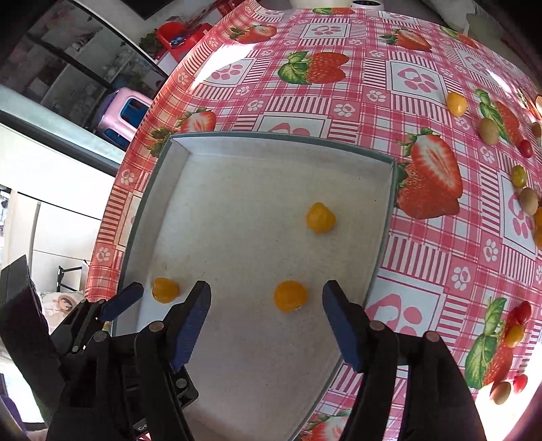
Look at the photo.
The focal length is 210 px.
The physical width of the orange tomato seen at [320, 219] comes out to 19 millimetres.
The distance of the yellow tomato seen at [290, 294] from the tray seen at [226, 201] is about 98 millimetres.
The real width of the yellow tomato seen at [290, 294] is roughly 21 millimetres.
